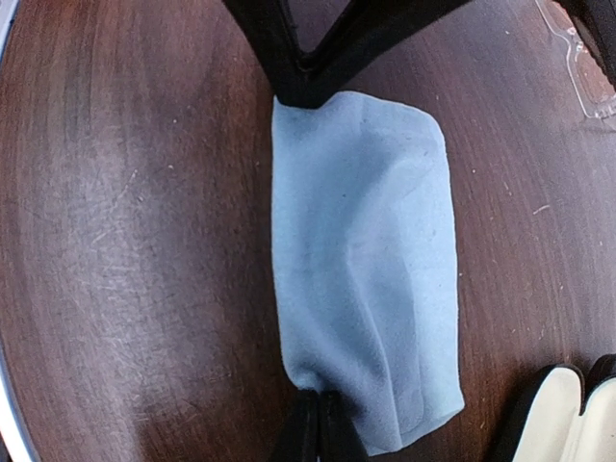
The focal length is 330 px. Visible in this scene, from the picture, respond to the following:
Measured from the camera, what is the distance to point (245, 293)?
0.096 metres

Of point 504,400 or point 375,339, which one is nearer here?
point 375,339

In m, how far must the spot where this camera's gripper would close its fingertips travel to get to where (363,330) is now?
0.027

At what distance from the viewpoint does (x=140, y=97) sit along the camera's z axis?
9.5 cm

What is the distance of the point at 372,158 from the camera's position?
0.359ft

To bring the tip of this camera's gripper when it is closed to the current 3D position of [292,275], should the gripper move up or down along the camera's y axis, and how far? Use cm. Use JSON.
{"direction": "up", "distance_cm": 4.0}

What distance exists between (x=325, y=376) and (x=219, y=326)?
0.036 m

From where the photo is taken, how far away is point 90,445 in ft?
0.233

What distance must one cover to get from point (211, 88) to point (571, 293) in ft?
0.679

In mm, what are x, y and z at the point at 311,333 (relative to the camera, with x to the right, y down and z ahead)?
(0, 31, 95)

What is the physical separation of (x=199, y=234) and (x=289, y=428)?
6.0 cm

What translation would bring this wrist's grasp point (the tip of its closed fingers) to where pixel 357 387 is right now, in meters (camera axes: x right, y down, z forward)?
(0.013, -0.004, 0.003)

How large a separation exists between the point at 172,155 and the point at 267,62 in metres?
0.041

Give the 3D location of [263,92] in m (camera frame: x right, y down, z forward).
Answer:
(-0.018, -0.048, 0.108)

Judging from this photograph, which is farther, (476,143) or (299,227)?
(476,143)

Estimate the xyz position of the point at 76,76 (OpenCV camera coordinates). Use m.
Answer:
(-0.086, -0.056, 0.089)

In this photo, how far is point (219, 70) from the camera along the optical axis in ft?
0.344

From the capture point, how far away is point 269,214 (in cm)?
10.2

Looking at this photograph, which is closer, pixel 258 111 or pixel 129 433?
pixel 129 433

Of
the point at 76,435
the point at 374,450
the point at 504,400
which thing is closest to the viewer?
the point at 76,435

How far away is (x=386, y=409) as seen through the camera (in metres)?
0.097

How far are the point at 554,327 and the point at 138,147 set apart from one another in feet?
0.676

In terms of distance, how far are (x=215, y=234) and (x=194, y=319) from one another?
0.026 meters

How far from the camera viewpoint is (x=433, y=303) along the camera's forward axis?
11.2 centimetres

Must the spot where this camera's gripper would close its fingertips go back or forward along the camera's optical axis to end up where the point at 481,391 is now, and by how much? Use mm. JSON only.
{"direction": "forward", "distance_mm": 23}

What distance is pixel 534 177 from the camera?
147mm

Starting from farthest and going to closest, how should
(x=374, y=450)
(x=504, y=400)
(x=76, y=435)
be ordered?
(x=504, y=400) → (x=374, y=450) → (x=76, y=435)
